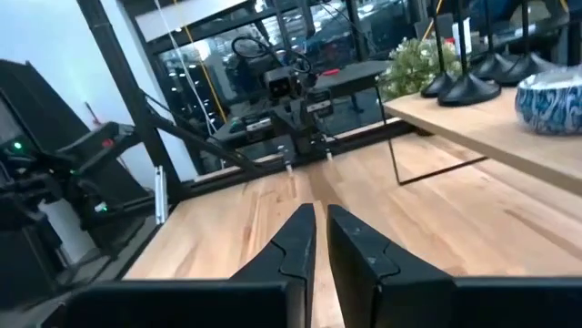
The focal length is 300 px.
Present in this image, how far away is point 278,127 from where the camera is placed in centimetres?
56.5

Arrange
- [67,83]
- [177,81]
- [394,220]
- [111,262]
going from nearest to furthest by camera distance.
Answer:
1. [394,220]
2. [111,262]
3. [67,83]
4. [177,81]

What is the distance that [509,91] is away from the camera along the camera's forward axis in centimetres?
33.3

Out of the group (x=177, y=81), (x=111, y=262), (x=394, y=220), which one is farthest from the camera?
(x=177, y=81)

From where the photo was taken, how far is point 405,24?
8.576 feet

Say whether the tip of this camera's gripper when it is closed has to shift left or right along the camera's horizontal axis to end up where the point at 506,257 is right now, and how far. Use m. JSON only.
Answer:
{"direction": "right", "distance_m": 0.212}

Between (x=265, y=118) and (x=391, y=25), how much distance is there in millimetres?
2472

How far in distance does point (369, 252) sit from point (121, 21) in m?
2.533

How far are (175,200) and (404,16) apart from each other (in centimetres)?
263.0

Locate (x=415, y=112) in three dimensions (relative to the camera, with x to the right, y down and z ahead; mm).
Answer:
(152, -66, 374)

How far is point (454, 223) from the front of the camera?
1.250 ft

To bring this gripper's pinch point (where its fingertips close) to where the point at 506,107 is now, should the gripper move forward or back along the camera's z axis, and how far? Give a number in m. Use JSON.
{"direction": "forward", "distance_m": 0.183}

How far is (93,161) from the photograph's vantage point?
0.763 m

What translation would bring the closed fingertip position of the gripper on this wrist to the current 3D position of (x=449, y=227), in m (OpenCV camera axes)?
(0.187, 0.062, 0.267)

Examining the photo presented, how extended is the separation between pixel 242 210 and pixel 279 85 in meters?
0.264

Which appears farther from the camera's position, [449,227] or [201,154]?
[201,154]

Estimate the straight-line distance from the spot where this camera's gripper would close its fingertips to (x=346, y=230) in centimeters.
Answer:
2.8

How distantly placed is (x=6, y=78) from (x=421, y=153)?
162.6 cm

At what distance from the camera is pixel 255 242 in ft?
1.578

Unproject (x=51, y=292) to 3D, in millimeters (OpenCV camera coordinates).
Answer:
(-1953, 1013, 2316)

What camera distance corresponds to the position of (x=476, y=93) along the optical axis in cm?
33.3

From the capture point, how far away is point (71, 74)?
1936 millimetres

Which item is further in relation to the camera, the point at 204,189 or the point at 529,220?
the point at 204,189

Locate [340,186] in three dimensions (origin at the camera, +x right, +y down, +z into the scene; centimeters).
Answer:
(8.7, 4.3, 58.2)

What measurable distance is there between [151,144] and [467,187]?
68.5cm

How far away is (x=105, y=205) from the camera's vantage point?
2.672 feet

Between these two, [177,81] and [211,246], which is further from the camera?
[177,81]
